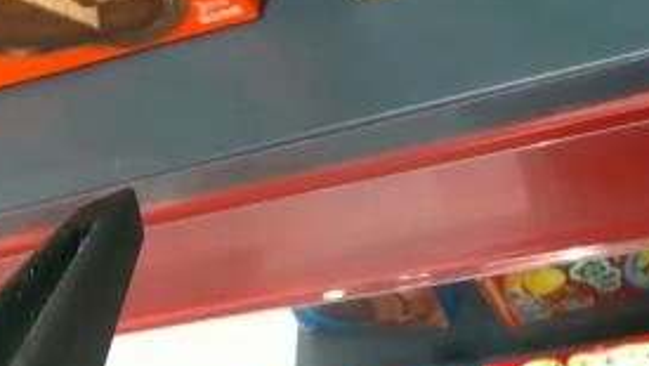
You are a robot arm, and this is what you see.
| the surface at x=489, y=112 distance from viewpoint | 190 millimetres |
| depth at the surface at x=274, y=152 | 207 millimetres |
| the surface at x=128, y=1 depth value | 231 millimetres |
